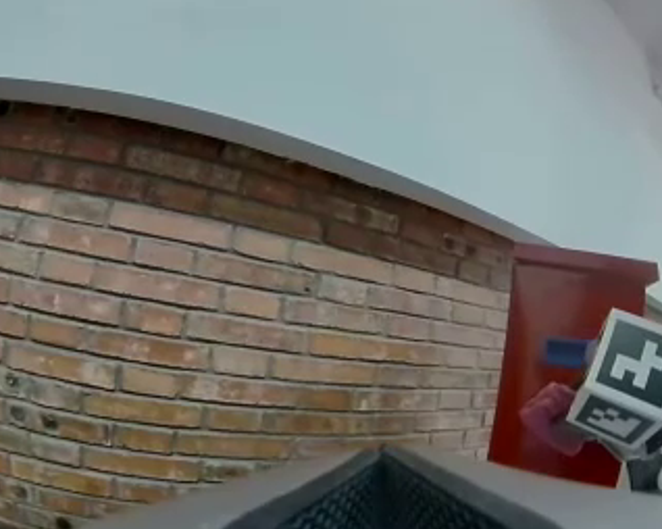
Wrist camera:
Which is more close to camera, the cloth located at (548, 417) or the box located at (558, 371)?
the cloth
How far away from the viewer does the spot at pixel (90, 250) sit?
approx. 52.0 cm
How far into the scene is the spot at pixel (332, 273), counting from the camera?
approx. 66.4 cm
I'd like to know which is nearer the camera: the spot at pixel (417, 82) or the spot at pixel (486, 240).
the spot at pixel (417, 82)
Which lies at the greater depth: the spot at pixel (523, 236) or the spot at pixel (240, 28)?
the spot at pixel (523, 236)
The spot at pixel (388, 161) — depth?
approx. 56.4 cm
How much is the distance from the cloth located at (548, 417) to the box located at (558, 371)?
approx. 7.6 cm
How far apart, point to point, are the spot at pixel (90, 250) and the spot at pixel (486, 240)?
approx. 92.0 cm
